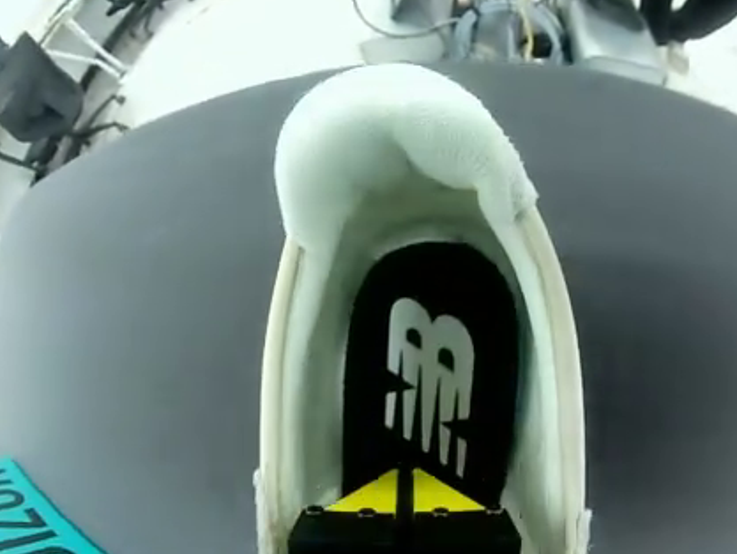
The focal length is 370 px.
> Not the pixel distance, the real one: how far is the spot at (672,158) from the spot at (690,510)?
approximately 183 mm
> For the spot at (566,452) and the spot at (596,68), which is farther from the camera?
the spot at (596,68)
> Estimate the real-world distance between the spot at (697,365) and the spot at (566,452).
approximately 121 mm
